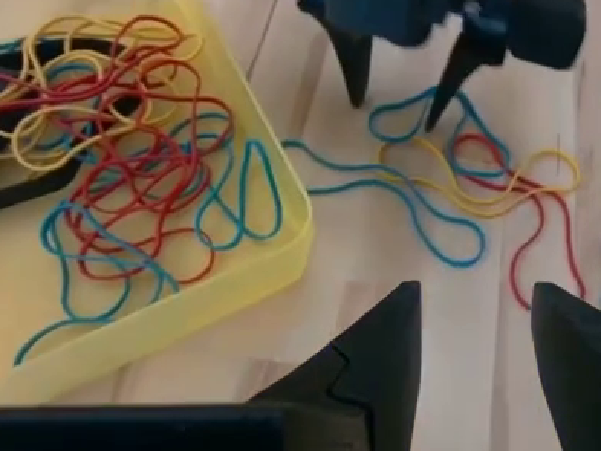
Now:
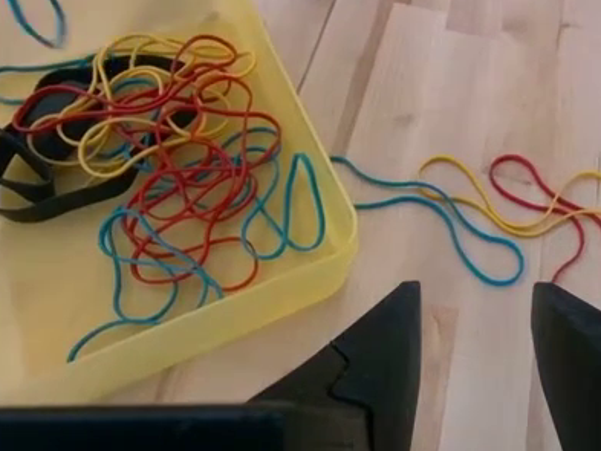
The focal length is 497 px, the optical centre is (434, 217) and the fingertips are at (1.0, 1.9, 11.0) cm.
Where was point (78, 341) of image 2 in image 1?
[25, 344]
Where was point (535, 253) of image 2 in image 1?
[496, 232]
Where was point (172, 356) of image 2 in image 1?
[126, 354]
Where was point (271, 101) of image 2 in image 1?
[220, 85]
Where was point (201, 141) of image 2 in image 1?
[147, 129]
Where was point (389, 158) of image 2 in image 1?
[346, 141]
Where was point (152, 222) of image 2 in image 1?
[98, 216]
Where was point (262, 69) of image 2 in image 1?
[209, 52]
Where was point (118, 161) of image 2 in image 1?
[58, 152]
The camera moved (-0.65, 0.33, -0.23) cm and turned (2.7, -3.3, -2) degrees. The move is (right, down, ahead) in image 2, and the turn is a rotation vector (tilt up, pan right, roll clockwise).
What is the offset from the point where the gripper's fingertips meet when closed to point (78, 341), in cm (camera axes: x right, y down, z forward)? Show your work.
In image 1: (25, 344)
Lens distortion: small
Corrected for the turn = (25, 344) rotated by (-2.7, 3.3, 2) degrees = (62, 350)
Shift in x = 62 - 78 = -16 px
Pixels from centre = 62 - 434 = -372 px
Depth = (focal length * move right - pixels from centre * move ahead) / shift = (497 * (-0.65) - (-372) * (-0.23)) / (-16) = (-323.05 - 85.56) / (-16) = -408.61 / (-16) = 25.5 cm
Right of the camera: about -18.5 cm
Down from the camera: about 6.5 cm
From the fingertips = (right, down, depth) - fingertips = (-18.5, 6.5, 25.5) - (1.0, 1.9, 11.0) = (-19.5, 4.6, 14.5) cm
If I closed now, would that point be between the fingertips? no
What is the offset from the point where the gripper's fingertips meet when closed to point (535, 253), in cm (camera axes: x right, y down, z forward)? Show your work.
In image 1: (496, 232)
Lens distortion: small
Corrected for the turn = (496, 232) rotated by (-2.7, 3.3, 2) degrees = (525, 258)
Shift in x = 525 - 535 = -10 px
Pixels from centre = 525 - 434 = 91 px
Depth = (focal length * move right - pixels from centre * move ahead) / shift = (497 * (-0.65) - 91 * (-0.23)) / (-10) = (-323.05 - (-20.93)) / (-10) = -302.12 / (-10) = 30.2 cm
Right of the camera = (x - centre x) * depth / focal length = (535 - 434) * 30.2 / 497 = 6.1 cm
Down from the camera = (y - centre y) * depth / focal length = (253 - 217) * 30.2 / 497 = 2.2 cm
From the fingertips = (right, down, depth) - fingertips = (6.1, 2.2, 30.2) - (1.0, 1.9, 11.0) = (5.1, 0.3, 19.2) cm
If I closed now, would that point be between the fingertips? no
